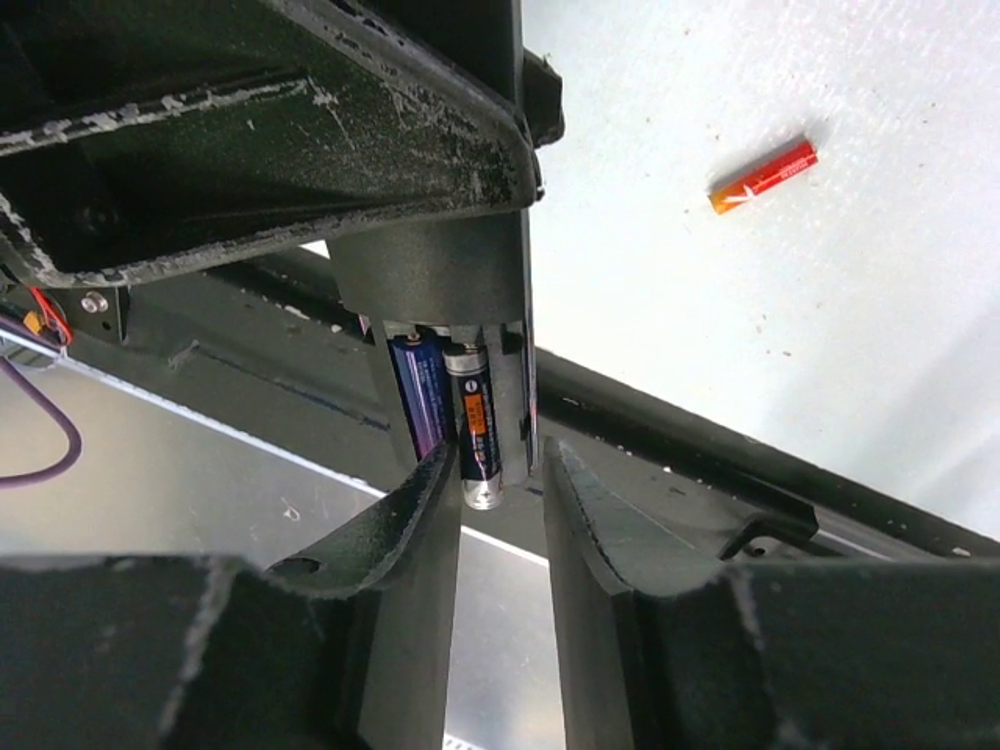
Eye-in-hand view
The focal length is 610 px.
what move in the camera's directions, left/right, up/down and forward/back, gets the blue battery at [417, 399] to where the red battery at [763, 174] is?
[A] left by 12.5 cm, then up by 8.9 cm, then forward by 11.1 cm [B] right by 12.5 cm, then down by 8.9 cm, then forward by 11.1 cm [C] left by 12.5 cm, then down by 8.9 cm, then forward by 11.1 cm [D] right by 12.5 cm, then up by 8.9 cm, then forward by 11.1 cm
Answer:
[D]
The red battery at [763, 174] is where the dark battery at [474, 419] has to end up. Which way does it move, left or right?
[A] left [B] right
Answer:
[B]
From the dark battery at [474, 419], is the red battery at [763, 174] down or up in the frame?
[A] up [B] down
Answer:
[A]
